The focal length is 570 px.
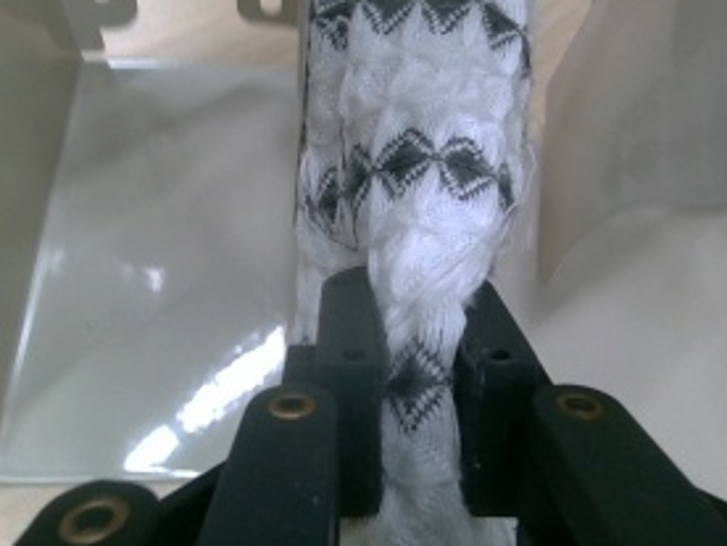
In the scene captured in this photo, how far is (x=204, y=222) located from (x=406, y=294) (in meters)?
0.10

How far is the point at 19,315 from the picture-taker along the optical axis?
148 mm

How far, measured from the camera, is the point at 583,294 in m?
0.18

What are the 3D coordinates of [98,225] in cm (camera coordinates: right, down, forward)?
(-7.8, -1.4, 16.5)

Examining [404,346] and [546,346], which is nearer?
[404,346]

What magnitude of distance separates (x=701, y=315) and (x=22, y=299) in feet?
0.67

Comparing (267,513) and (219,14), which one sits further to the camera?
(219,14)

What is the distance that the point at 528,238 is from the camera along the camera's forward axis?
0.19 meters

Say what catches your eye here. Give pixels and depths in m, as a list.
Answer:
- patterned white cloth (409, 228): 0.088 m

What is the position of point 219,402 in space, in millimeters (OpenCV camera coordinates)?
(-38, 34, 149)

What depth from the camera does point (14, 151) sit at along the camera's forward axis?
0.497ft

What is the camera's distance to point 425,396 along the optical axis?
82 millimetres

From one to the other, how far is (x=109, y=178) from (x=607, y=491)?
0.16 m

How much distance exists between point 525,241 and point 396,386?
0.389ft

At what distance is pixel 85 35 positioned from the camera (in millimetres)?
183

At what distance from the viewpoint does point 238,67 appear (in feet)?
0.66

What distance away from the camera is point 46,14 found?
0.17m

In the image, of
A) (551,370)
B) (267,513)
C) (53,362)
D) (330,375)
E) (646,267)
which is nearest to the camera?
(267,513)
